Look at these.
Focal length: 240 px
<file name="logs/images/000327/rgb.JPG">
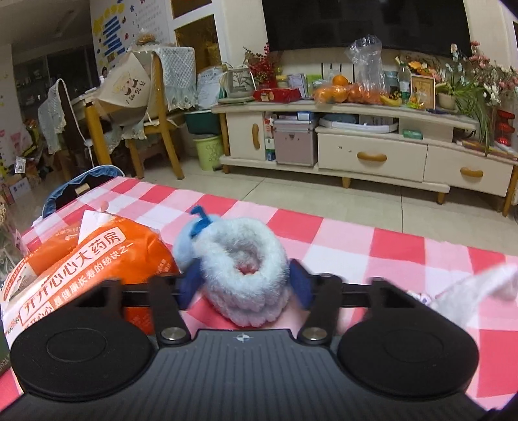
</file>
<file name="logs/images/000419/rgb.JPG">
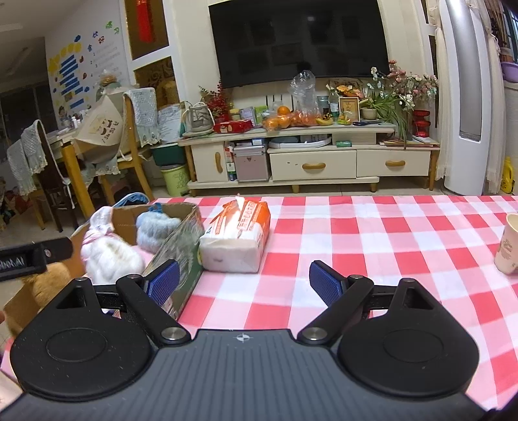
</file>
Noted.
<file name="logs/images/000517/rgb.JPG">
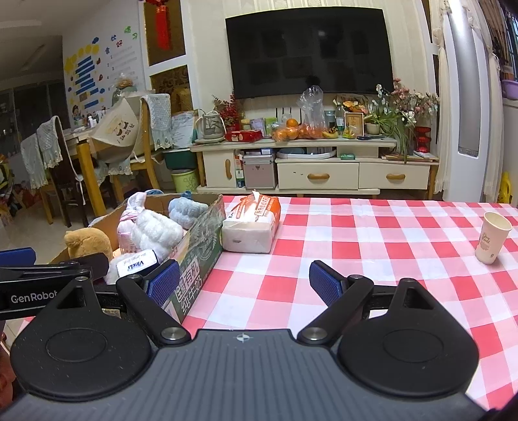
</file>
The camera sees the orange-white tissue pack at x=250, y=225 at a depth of 43 centimetres.
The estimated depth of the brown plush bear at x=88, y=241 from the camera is 26 centimetres.
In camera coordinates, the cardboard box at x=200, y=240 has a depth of 35 centimetres.
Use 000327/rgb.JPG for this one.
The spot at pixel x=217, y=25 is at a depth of 125 centimetres.
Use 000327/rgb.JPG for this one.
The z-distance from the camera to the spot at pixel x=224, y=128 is 133 centimetres.
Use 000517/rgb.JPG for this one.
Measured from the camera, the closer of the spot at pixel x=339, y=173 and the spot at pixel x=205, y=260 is the spot at pixel x=205, y=260.
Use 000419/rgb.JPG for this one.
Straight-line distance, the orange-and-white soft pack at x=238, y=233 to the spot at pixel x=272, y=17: 150 centimetres.
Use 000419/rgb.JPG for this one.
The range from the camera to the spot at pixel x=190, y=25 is 137 centimetres.
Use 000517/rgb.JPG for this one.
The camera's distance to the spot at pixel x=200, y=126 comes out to 169 centimetres.
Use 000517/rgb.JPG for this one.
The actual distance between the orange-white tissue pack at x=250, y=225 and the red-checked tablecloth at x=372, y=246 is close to 23 centimetres.
